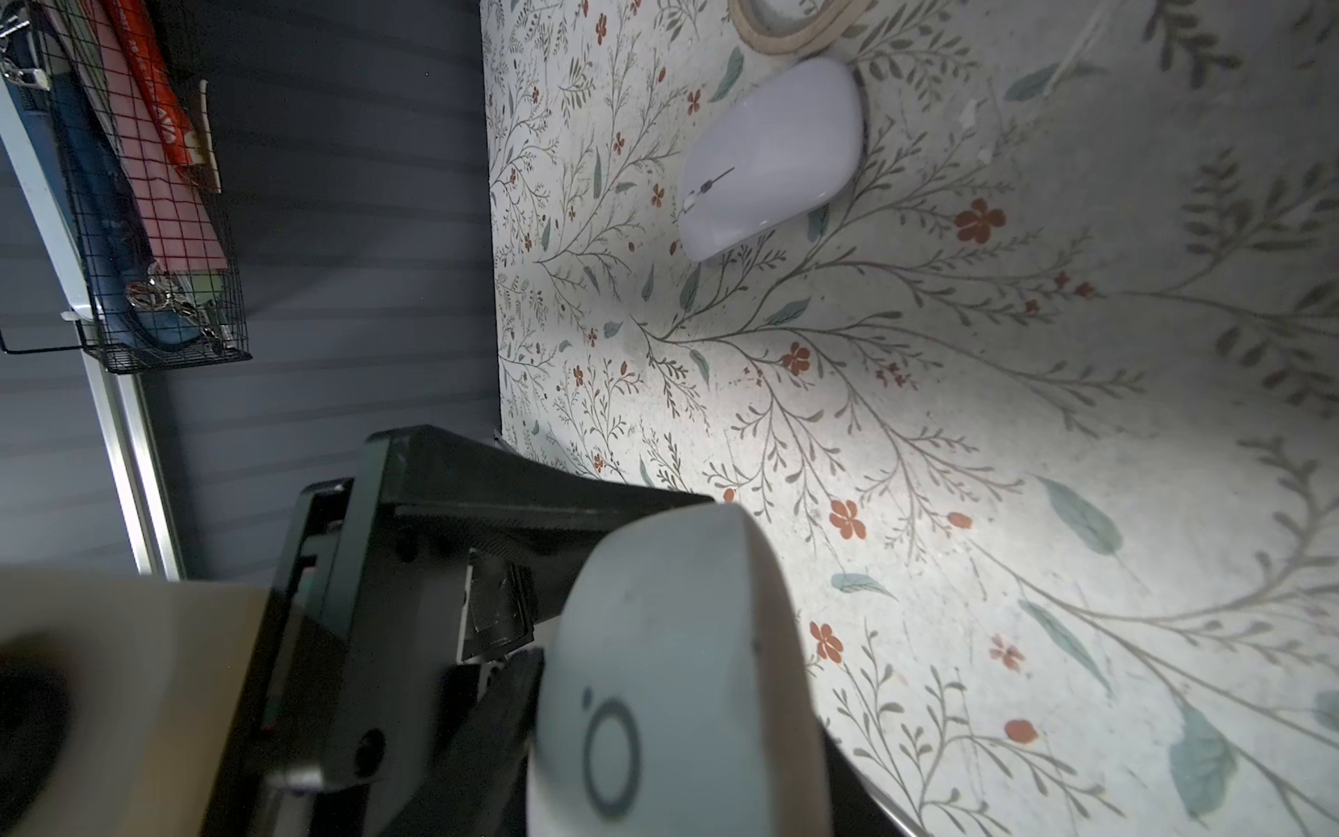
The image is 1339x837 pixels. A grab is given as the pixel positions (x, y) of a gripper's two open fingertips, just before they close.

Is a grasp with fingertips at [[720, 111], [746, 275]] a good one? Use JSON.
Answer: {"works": true}

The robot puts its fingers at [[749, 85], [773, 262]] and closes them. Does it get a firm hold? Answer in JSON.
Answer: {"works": true}

